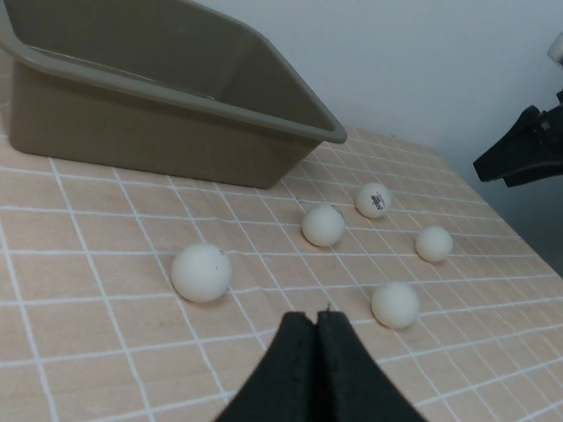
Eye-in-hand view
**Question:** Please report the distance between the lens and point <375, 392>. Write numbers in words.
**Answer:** Eight centimetres

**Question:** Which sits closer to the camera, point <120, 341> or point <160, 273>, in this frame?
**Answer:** Point <120, 341>

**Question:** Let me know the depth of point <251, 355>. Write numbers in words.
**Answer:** Thirty-six centimetres

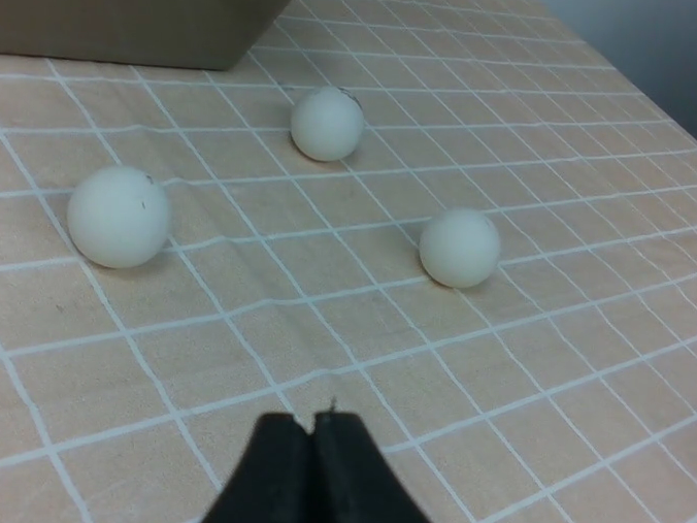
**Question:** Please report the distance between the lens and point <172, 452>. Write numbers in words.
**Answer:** Thirty centimetres

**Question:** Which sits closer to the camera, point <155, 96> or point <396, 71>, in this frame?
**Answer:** Point <155, 96>

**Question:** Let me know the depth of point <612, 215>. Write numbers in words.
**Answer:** Sixty-three centimetres

